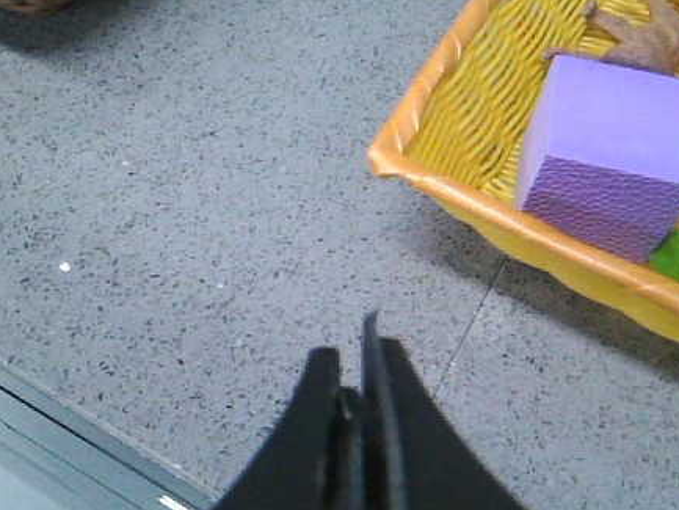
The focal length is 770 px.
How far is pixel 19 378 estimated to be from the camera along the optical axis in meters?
0.33

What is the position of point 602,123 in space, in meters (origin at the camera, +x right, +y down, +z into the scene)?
(0.106, -0.053, 0.307)

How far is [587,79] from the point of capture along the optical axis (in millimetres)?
319

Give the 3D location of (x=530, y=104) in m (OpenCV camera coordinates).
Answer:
(0.097, -0.076, 0.386)

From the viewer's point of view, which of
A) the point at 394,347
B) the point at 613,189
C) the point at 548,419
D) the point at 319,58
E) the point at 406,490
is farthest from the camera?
the point at 319,58

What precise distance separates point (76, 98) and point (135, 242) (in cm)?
10.2

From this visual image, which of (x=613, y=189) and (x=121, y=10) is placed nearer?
(x=613, y=189)

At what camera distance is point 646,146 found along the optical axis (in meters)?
0.30

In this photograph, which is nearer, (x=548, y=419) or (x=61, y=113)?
(x=548, y=419)

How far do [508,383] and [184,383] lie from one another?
13.7 cm

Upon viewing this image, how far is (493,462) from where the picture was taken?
1.039 feet

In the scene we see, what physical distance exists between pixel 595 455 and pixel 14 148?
311mm

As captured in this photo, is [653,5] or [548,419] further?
[653,5]

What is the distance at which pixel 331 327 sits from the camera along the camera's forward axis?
34.6 centimetres

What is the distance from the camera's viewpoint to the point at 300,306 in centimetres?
35.1

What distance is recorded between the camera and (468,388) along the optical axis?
0.33 m

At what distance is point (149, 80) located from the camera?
1.380 feet

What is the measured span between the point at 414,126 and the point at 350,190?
80mm

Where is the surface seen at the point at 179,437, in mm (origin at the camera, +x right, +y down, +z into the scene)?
(-65, 73, 321)

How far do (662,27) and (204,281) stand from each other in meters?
0.27

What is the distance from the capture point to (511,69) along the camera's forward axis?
37.3 cm

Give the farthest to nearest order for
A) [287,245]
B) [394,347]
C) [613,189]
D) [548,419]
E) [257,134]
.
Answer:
[257,134] > [287,245] > [548,419] > [613,189] > [394,347]

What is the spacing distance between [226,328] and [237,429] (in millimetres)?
45
